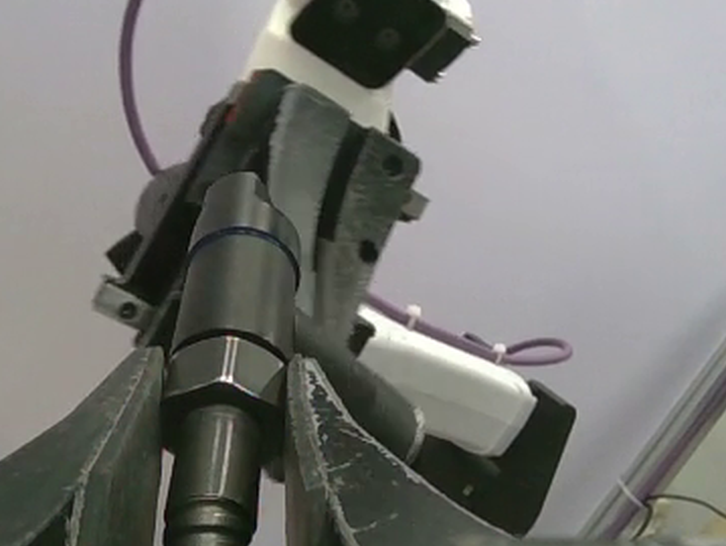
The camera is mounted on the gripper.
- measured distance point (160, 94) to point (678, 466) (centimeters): 66.4
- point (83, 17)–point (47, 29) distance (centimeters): 4.3
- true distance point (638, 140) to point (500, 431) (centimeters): 44.6
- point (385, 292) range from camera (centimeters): 84.6
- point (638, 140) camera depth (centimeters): 84.1
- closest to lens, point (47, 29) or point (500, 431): point (500, 431)
